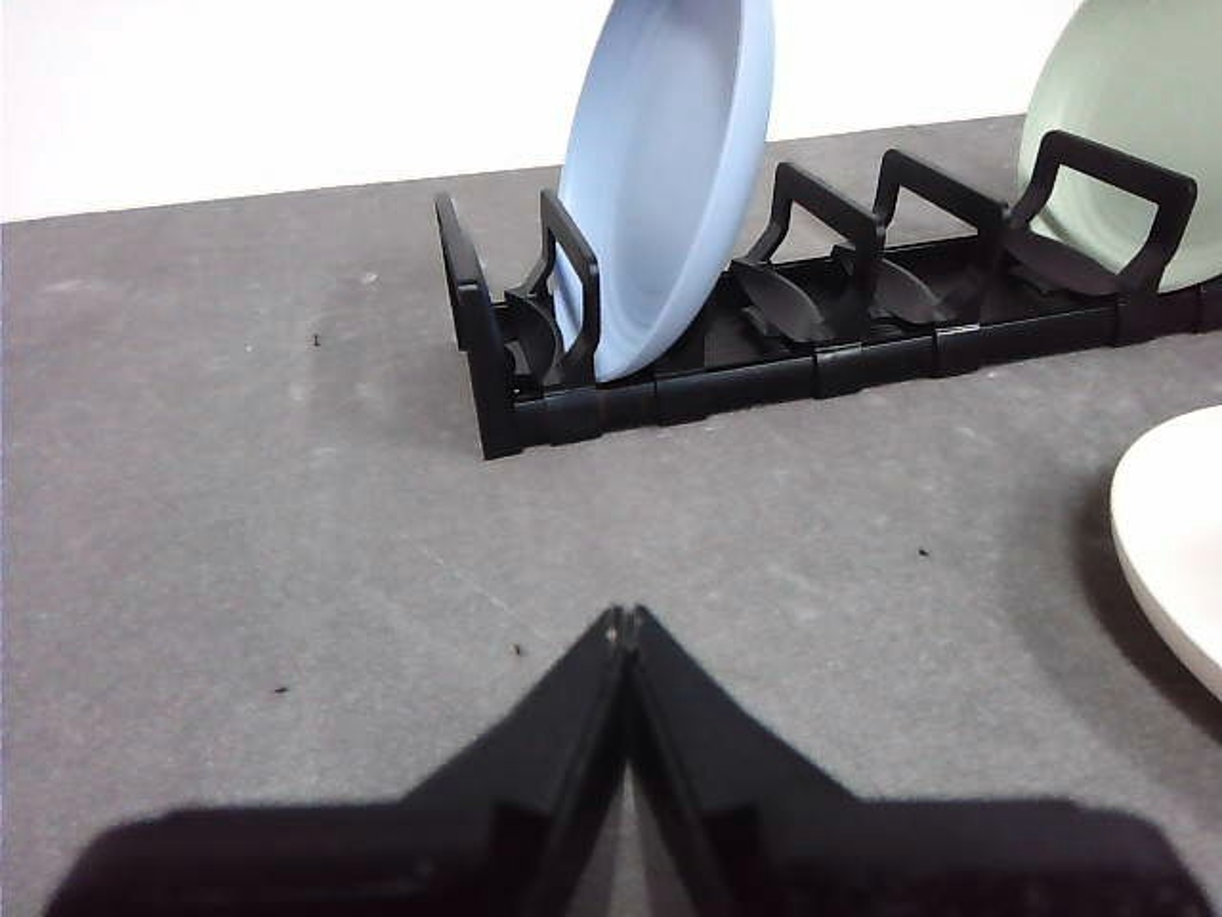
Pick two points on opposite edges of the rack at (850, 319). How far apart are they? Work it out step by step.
True span ≈ 10.5 cm
Opposite edges: (815, 179), (853, 389)
Span in pixels = √((853 - 815)² + (389 - 179)²) = 213 px
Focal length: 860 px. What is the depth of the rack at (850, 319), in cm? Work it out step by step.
Distance = focal length × true span / span in pixels = 860 × 10.5 / 213 = 42.4 cm
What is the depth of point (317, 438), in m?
0.385
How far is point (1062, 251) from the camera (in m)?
0.471
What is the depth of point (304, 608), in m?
0.298
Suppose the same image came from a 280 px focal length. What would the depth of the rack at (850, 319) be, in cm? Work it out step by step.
Distance = focal length × true span / span in pixels = 280 × 10.5 / 213 = 13.8 cm
